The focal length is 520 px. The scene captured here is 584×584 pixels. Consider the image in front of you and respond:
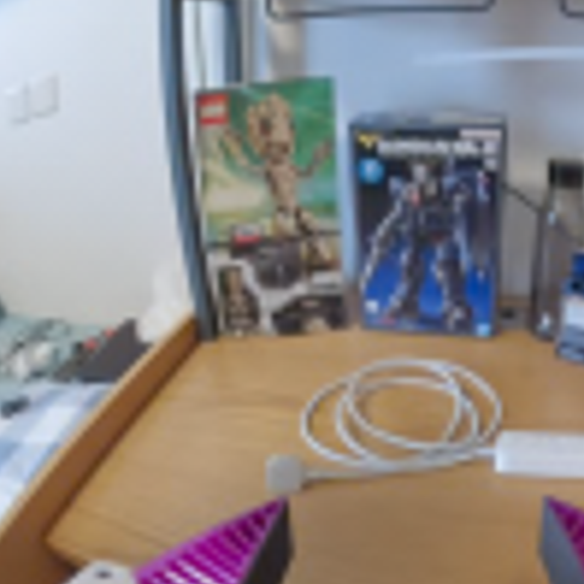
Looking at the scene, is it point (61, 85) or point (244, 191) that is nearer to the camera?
point (244, 191)

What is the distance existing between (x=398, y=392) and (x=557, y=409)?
19.5 centimetres

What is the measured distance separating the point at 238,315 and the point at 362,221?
0.238 metres

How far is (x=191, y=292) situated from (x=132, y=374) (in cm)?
16.5

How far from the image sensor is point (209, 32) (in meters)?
0.786

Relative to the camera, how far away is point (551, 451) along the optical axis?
17.38 inches

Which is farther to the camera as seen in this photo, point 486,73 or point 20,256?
point 20,256

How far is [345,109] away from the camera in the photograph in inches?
31.01

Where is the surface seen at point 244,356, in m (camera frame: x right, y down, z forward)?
(-0.070, 0.091, 0.736)

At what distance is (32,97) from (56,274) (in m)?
0.438

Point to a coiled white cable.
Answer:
[398,409]

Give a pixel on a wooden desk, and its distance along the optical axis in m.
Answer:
(339,545), 0.421 m

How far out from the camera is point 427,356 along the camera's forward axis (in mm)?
673

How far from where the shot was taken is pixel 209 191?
71.0 cm

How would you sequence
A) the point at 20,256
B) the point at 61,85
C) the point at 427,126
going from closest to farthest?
the point at 427,126 → the point at 61,85 → the point at 20,256

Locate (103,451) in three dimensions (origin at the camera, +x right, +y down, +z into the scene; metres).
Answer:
(-0.239, 0.187, 0.580)

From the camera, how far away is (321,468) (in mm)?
515

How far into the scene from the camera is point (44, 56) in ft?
3.144

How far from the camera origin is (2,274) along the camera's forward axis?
1305mm

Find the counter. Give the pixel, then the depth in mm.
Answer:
[427, 563], 388 mm
